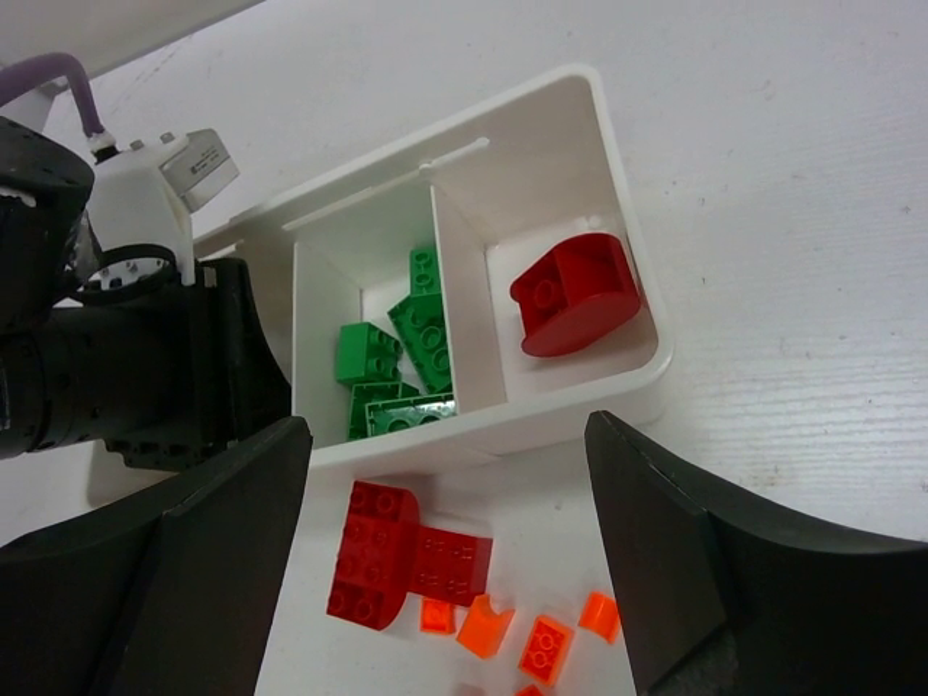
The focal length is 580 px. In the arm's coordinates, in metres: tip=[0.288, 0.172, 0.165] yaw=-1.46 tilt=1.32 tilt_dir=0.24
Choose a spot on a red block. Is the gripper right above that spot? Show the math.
Red block: pixel (577, 293)
Where the gripper would land: (593, 502)
Offset right in the picture ≈ 0.018 m (measured parallel to the ground, though from here the point appears left of the landing spot)
Offset up in the picture ≈ 0.077 m
Picture right, in the arm's axes = (cos(yaw), sin(yaw)) = (cos(-1.46), sin(-1.46)) = (0.111, -0.994)
Picture up, in the arm's axes = (-sin(yaw), cos(yaw)) = (0.994, 0.111)
Move = offset right × picture right + offset up × picture up = 0.018 × (0.111, -0.994) + 0.077 × (0.994, 0.111) = (0.079, -0.009) m
Target = tip + move = (0.288, 0.172) + (0.079, -0.009) = (0.367, 0.163) m
Distance to move = √(0.079² + (-0.009)²) = 0.080 m
Lined up (within 0.02 m)? 0.080 ≥ 0.02, so no
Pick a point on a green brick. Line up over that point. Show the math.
Green brick: pixel (369, 351)
Where the gripper would land: (593, 502)
Offset right in the picture ≈ -0.103 m
Offset up in the picture ≈ 0.082 m
Picture right, in the arm's axes = (cos(yaw), sin(yaw)) = (cos(-1.46), sin(-1.46)) = (0.111, -0.994)
Picture up, in the arm's axes = (-sin(yaw), cos(yaw)) = (0.994, 0.111)
Move = offset right × picture right + offset up × picture up = -0.103 × (0.111, -0.994) + 0.082 × (0.994, 0.111) = (0.070, 0.111) m
Target = tip + move = (0.288, 0.172) + (0.070, 0.111) = (0.358, 0.283) m
Distance to move = √(0.070² + 0.111²) = 0.131 m
Already lined up (within 0.02 m)? 0.131 ≥ 0.02, so no
